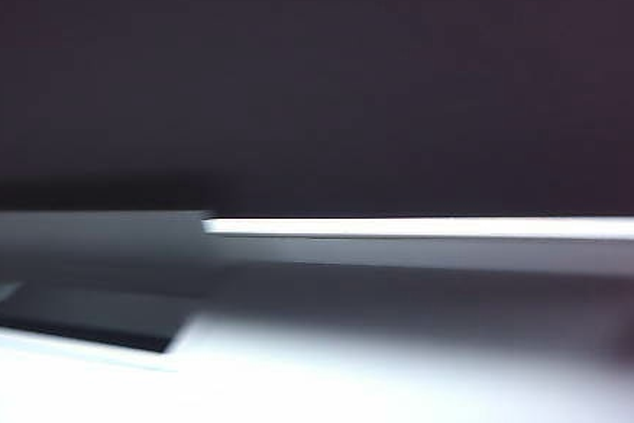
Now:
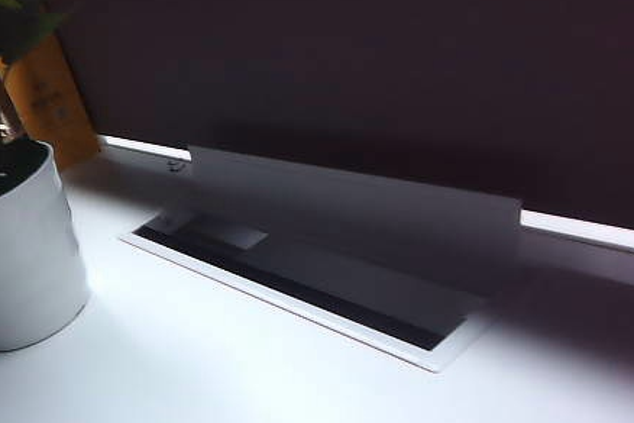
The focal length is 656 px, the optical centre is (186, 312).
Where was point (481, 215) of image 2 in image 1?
[181, 229]
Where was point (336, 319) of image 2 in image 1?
[81, 347]
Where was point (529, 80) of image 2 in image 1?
[187, 111]
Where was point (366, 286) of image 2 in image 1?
[104, 310]
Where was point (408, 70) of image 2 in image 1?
[92, 114]
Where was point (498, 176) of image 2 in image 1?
[188, 193]
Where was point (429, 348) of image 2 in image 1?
[161, 351]
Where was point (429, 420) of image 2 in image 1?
[171, 414]
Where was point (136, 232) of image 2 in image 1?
out of view
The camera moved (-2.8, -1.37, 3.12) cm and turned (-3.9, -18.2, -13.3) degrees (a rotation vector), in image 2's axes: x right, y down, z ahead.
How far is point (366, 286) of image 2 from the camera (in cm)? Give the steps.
In image 1: (104, 310)
Lens distortion: small
Without the rotation = (104, 310) rotated by (3.9, 18.2, 13.3) degrees = (321, 270)
Disparity in x = 321 - 366 = -45 px
Pixels from centre = 321 - 186 = 135 px
Depth = (focal length × move right - pixels from centre × move ahead) / disparity = (656 × (-2.8) - 135 × 3.12) / (-45) = (-1836.8 - 421.2) / (-45) = -2258 / (-45) = 50.2 cm
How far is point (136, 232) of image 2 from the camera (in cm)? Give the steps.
In image 1: out of view, so can't triangulate
Estimated depth ≈ 70.7 cm
